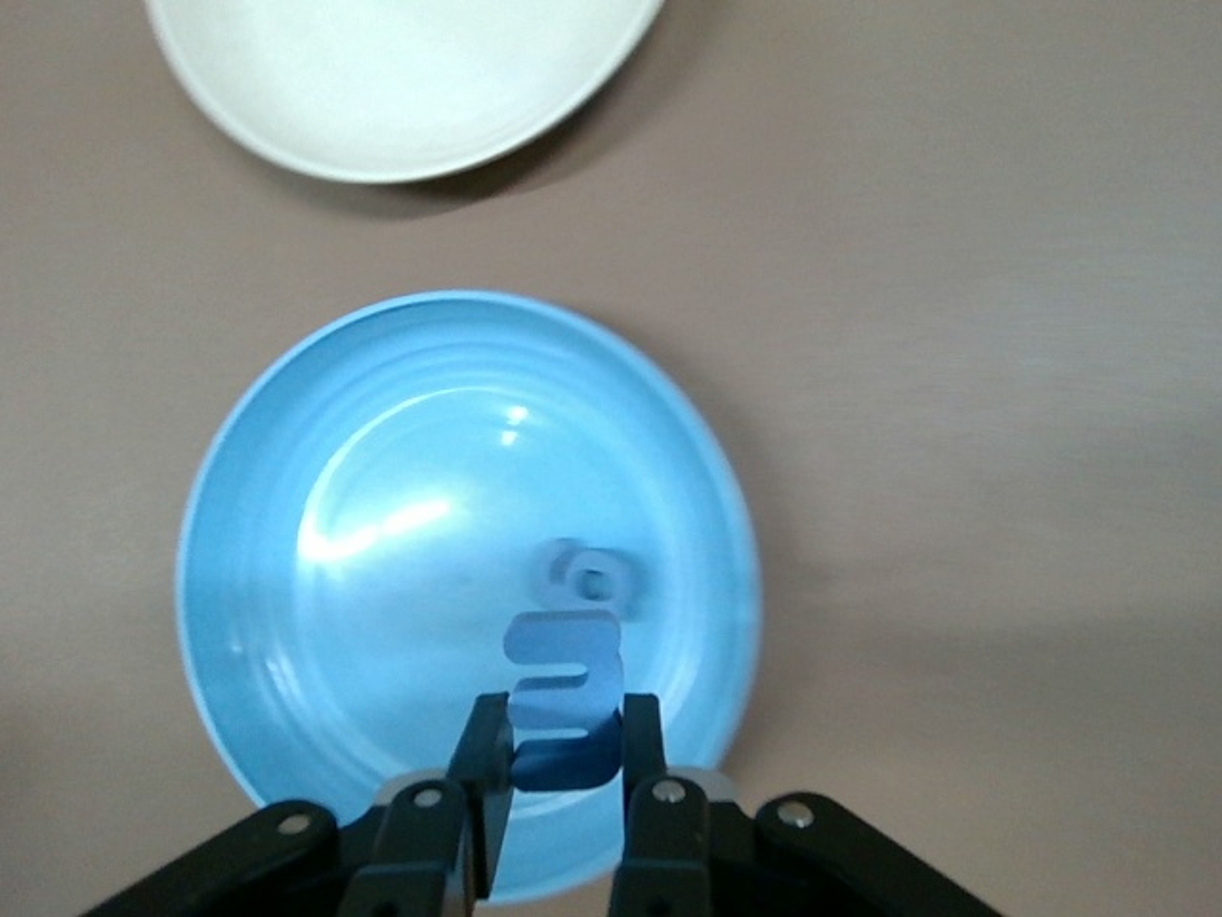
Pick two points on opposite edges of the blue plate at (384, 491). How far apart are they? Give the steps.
True span ≈ 20.3 cm
Edges: (179, 588), (743, 503)
Span in pixels = √((743 - 179)² + (588 - 503)²) = 570 px
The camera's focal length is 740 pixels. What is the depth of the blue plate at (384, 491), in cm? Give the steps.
Depth = focal length · true span / span in pixels = 740 · 20.3 / 570 = 26.4 cm
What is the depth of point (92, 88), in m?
0.31
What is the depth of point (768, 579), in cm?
25.5
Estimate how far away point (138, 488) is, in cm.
29.9
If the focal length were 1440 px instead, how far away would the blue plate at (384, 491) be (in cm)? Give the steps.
Depth = focal length · true span / span in pixels = 1440 · 20.3 / 570 = 51.3 cm
